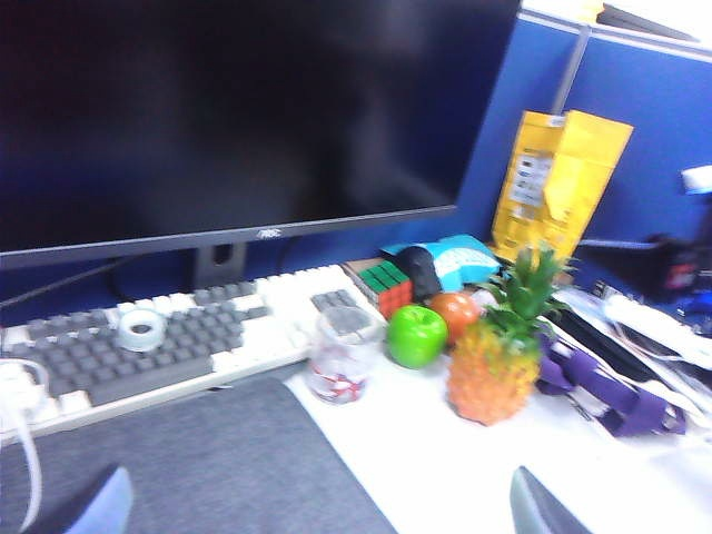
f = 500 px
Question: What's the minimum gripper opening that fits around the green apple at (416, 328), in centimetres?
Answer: Approximately 7.4cm.

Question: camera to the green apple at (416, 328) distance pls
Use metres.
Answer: Approximately 0.647m.

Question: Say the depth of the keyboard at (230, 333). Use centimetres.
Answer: Approximately 58.5cm.

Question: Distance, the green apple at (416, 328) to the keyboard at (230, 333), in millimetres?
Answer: Approximately 230mm.

